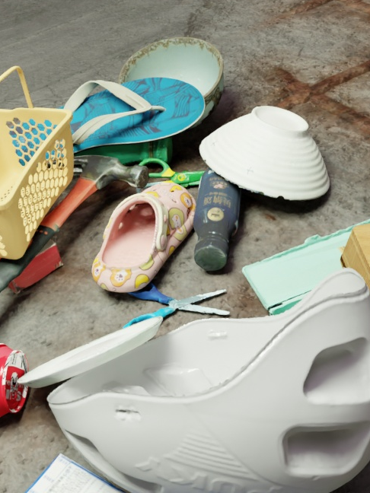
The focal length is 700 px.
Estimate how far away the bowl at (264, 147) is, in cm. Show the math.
Edge pixels: (199, 152), (320, 152)
Physical size ≈ 15.7 cm
Size in pixels = 320 − 199 = 121 px
Distance from the camera = focal length × physical size ÷ size in pixels = 700 × 15.7 ÷ 121 = 90.8 cm
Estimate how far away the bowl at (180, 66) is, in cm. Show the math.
Edge pixels: (136, 51), (219, 101)
Physical size ≈ 14.6 cm
Size in pixels = √((219 − 136)² + (101 − 51)²) = 97 px
Distance from the camera = focal length × physical size ÷ size in pixels = 700 × 14.6 ÷ 97 = 105.4 cm
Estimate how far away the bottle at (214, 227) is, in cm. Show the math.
Edge pixels: (221, 176), (207, 271)
Physical size ≈ 12.0 cm
Size in pixels = √((221 − 207)² + (271 − 176)²) = 96 px
Distance from the camera = focal length × physical size ÷ size in pixels = 700 × 12.0 ÷ 96 = 87.5 cm
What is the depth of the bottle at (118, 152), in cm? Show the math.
Edge pixels: (77, 154), (172, 147)
Physical size ≈ 13.9 cm
Size in pixels = √((172 − 77)² + (154 − 147)²) = 95 px
Distance from the camera = focal length × physical size ÷ size in pixels = 700 × 13.9 ÷ 95 = 102.4 cm
